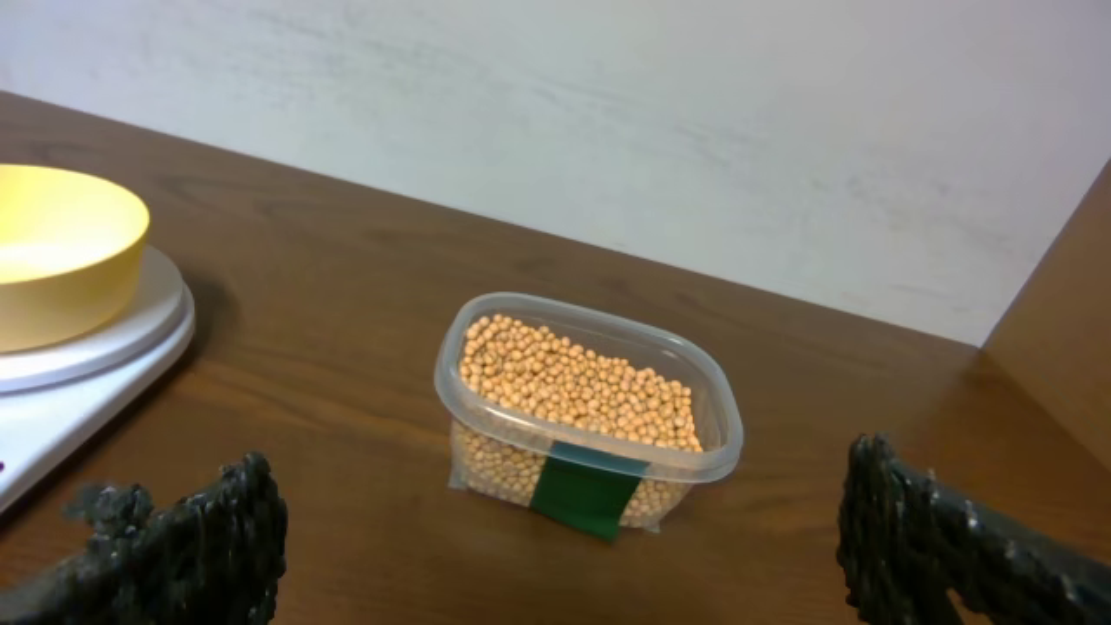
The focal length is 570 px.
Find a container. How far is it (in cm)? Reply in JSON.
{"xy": [495, 431], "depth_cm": 25.2}
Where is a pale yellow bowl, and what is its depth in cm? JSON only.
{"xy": [75, 219], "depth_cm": 30.3}
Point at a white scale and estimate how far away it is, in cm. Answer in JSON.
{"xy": [72, 382], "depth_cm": 26.5}
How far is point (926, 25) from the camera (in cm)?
52.2
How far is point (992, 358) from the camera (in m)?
0.664
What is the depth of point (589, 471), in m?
0.266
